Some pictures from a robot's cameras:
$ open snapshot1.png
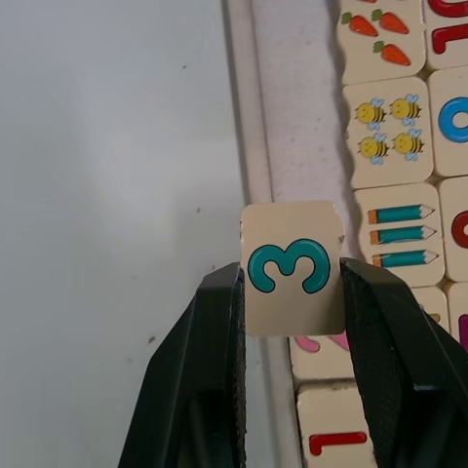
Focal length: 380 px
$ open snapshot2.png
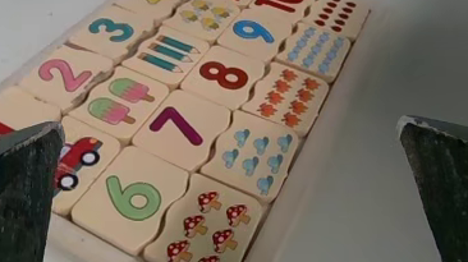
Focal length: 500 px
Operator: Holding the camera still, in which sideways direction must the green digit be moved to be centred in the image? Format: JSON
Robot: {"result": "right"}
